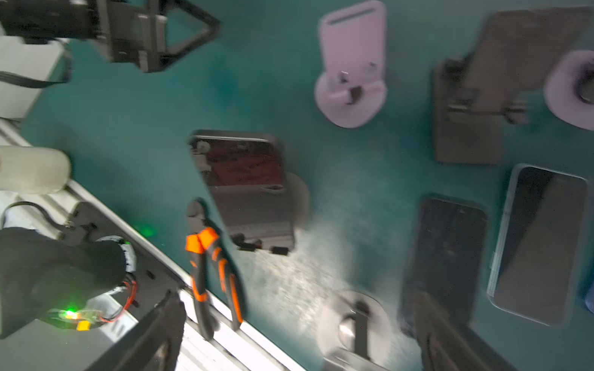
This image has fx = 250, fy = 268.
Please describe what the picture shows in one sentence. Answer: Seen from above, a teal surface holds several phone stands and dark phone-like slabs, with an orange-and-black hand tool, wires and other equipment on the left.
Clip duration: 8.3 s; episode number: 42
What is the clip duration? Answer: The clip duration is 8.3 s.
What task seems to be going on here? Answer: Handling phones and phone stands
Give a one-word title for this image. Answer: Workbench
Is point (227,369) less than 80 centimetres from the camera? Answer: yes
Roughly how far is point (68,200) from the dark phone located at (244,187) in the actual scene? Answer: 35.8 centimetres
Which object, the grey phone stand located at (299,198) or the dark phone located at (244,187), has more distance to the camera? Answer: the grey phone stand
which of point (573,275) and point (68,200) does the camera see from farther away Answer: point (68,200)
